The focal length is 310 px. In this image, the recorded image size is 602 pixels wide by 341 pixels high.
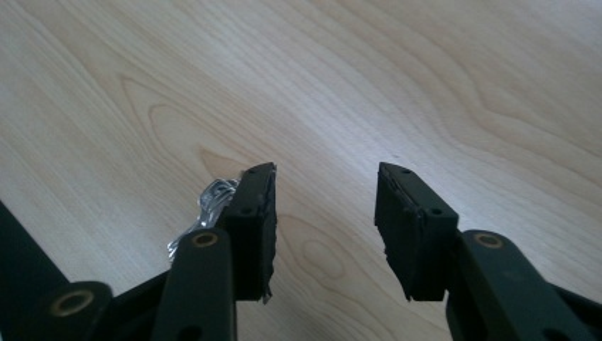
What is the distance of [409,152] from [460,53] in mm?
65

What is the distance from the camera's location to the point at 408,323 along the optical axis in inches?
5.97

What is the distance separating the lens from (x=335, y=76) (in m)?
0.18

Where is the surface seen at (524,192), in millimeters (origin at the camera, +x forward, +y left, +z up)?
(158, -116, -11)

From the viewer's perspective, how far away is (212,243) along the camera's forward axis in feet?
0.23

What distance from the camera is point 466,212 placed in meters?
0.16

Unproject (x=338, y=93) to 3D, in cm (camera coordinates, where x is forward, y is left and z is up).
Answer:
(17.4, -2.2, 4.4)

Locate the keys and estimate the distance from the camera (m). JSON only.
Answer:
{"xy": [208, 208], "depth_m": 0.162}

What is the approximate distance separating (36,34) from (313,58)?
0.589 feet

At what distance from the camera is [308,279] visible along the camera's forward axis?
0.16 metres

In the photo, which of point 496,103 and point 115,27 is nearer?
point 496,103

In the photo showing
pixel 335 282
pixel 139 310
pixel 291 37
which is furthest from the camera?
pixel 291 37

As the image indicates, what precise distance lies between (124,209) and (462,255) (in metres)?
0.17

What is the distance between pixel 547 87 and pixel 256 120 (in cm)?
16.0

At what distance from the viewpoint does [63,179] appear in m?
0.18

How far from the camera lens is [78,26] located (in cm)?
19.6

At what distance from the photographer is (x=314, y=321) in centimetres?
15.5

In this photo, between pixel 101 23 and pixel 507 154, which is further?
pixel 101 23
